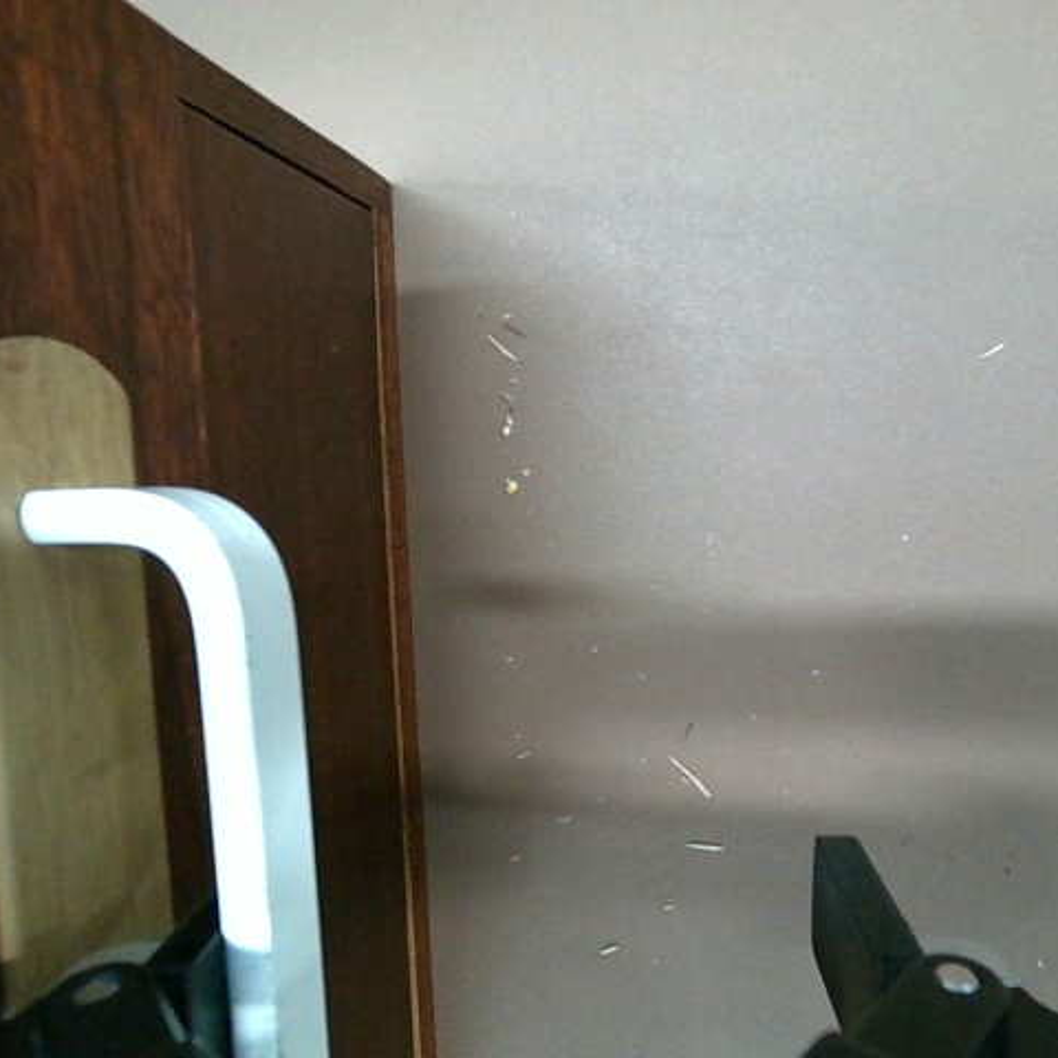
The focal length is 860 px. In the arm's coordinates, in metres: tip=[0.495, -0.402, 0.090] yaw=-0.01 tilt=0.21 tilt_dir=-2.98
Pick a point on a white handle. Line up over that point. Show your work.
White handle: at (225, 563)
Going straight down, the gripper lands at: (657, 700)
Error right in the image ≈ -0.029 m
Error up in the image ≈ 0.066 m
Image right, in the arm's axes = (cos(yaw), sin(yaw)) = (cos(-0.01), sin(-0.01)) = (1.000, -0.010)
Image up, in the arm's axes = (-sin(yaw), cos(yaw)) = (0.010, 1.000)
Move = error right × image right + error up × image up = -0.029 × (1.000, -0.010) + 0.066 × (0.010, 1.000) = (-0.028, 0.066) m
New position = tip + move = (0.495, -0.402) + (-0.028, 0.066) = (0.467, -0.336) m
Distance to move = √((-0.028)² + 0.066²) = 0.072 m
Lined up before moving (within 0.02 m)? 0.072 ≥ 0.02, so no
